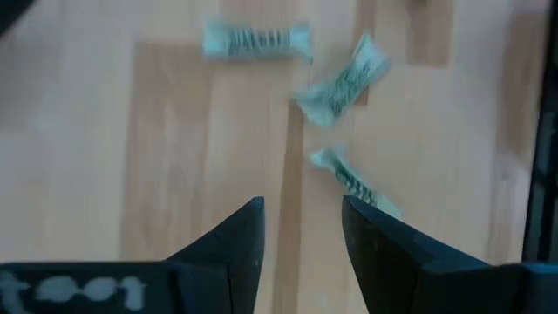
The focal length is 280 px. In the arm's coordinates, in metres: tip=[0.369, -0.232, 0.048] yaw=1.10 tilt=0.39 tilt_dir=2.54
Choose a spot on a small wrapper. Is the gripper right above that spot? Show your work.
Small wrapper: at (233, 42)
Spot straight below the gripper: (294, 196)
Gap right in the image ~ -0.033 m
Gap up in the image ~ 0.083 m
Image right, in the arm's axes = (cos(yaw), sin(yaw)) = (cos(1.10), sin(1.10)) = (0.454, 0.891)
Image up, in the arm's axes = (-sin(yaw), cos(yaw)) = (-0.891, 0.454)
Move = gap right * image right + gap up * image up = -0.033 * (0.454, 0.891) + 0.083 * (-0.891, 0.454) = (-0.089, 0.008) m
Goal = tip + move = (0.369, -0.232) + (-0.089, 0.008) = (0.280, -0.224) m
Distance to move = sqrt((-0.089)**2 + 0.008**2) = 0.089 m
Lined up (within 0.02 m)? 0.089 >= 0.02, so no
